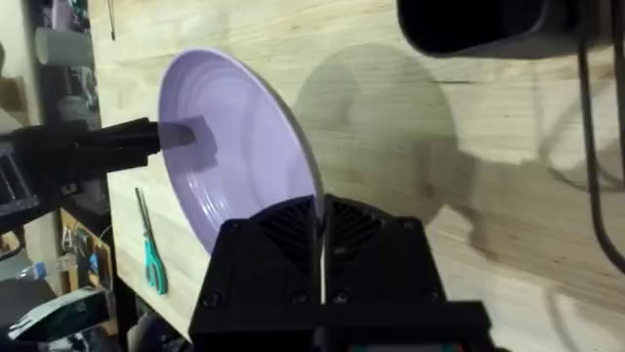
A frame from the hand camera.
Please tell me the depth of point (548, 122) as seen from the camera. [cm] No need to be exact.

around 23 cm

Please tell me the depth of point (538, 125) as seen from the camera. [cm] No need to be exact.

around 23 cm

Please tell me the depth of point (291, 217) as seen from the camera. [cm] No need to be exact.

around 17 cm

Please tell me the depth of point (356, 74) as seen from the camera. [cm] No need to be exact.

around 32 cm

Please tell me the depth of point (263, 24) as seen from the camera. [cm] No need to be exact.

around 39 cm

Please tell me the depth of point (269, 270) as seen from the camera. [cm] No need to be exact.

around 13 cm

